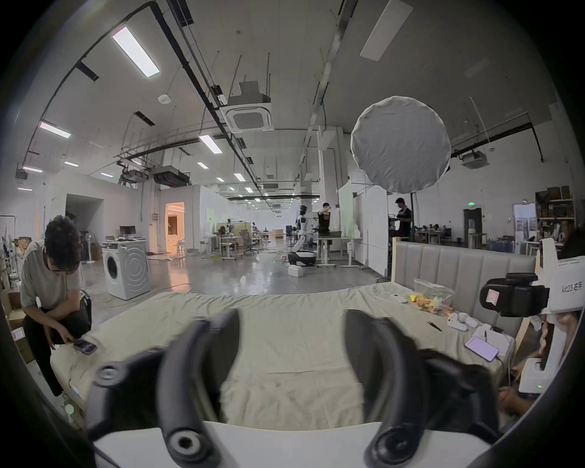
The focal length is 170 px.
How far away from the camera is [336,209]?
6065 mm

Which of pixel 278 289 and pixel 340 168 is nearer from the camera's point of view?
pixel 278 289

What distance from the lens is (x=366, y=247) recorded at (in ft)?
12.242

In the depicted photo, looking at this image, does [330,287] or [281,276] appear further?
[281,276]

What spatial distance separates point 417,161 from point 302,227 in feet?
11.078

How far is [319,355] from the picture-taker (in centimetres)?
54.7

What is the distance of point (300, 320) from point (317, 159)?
23.988 feet

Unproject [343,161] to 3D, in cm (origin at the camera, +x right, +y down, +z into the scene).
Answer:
(193.3, -282.4, 609.1)

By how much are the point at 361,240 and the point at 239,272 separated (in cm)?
300.2

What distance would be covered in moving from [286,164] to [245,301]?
7.912 m

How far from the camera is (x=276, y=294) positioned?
8.138 ft

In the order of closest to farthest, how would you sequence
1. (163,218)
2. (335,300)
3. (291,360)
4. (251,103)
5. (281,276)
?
1. (291,360)
2. (335,300)
3. (251,103)
4. (281,276)
5. (163,218)

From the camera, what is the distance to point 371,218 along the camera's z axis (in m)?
3.377

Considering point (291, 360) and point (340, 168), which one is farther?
point (340, 168)

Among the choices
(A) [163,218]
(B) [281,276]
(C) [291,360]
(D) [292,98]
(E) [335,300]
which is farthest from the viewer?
(A) [163,218]

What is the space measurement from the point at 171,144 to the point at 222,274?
4.350 meters

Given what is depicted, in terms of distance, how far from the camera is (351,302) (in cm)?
101.2

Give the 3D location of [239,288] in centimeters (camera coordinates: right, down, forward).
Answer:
(-90.4, 90.4, 276.1)

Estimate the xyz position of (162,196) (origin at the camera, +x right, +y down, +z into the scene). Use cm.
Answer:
(-571.4, -166.1, 613.8)

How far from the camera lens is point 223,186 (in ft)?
24.240

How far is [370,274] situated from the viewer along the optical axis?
3.270m

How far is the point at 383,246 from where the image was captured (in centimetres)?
287.8

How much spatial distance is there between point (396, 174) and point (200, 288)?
315.5 cm
